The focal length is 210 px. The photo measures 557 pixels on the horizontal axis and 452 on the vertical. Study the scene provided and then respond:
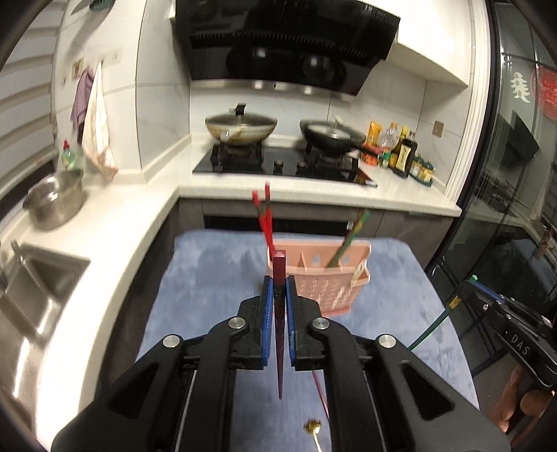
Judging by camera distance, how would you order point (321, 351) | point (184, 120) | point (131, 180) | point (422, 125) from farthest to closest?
point (422, 125) → point (184, 120) → point (131, 180) → point (321, 351)

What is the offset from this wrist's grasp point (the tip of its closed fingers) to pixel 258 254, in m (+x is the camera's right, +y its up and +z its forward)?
(-0.050, -0.037, 0.400)

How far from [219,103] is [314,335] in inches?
48.90

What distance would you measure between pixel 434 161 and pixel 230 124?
46.11 inches

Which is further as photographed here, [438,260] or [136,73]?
[438,260]

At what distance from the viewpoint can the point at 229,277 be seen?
0.460m

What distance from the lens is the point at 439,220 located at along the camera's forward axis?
87.3 cm

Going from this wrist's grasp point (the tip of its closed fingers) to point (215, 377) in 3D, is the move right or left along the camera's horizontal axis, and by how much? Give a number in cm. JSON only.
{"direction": "left", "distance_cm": 1.7}

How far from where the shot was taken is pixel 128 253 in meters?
0.389

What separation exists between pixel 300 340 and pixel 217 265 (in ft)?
1.457

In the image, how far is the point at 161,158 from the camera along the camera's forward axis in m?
0.745

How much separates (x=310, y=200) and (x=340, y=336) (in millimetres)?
695

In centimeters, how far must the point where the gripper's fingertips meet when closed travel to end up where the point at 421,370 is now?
9.8

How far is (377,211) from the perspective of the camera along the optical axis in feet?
2.661

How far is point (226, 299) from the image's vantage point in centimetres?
41.3

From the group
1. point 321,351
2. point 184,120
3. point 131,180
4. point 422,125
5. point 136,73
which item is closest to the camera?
point 321,351

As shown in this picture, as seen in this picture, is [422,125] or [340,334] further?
[422,125]

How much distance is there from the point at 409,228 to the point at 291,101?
0.910 metres

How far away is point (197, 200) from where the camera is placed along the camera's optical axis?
0.721 meters

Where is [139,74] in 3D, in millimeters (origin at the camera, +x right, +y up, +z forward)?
(-449, 485, 445)

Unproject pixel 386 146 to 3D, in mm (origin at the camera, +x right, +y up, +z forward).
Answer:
(664, 488, 1137)

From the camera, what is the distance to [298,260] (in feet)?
1.259

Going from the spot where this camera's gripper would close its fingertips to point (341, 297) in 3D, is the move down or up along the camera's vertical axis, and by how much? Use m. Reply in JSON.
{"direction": "down", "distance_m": 0.100}

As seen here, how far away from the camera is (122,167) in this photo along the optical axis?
1.983 ft

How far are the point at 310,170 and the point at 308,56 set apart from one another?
574 mm

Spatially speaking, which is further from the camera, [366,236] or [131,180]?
[366,236]

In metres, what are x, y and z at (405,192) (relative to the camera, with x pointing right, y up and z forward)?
(0.583, 0.154, 0.863)
